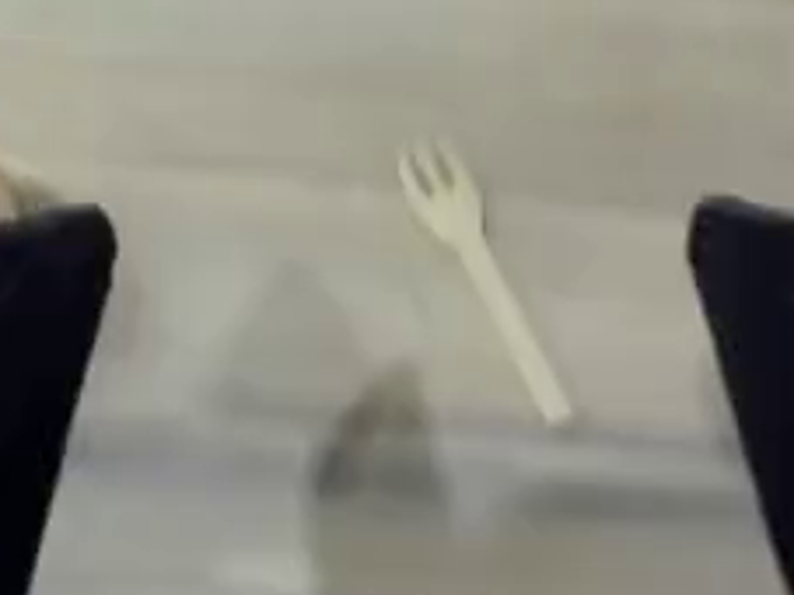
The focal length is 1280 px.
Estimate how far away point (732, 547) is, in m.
0.438
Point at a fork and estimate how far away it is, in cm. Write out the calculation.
Position in the image: (431, 173)
Endpoints: (418, 145), (557, 424)
Apparent size = √((557 - 418)² + (424 - 145)²) = 312 px
Actual size ≈ 11.3 cm
Distance from the camera = focal length · actual size / apparent size = 1280 · 11.3 / 312 = 46.4 cm
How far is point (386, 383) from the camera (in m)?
0.456
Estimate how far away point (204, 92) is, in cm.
48.7
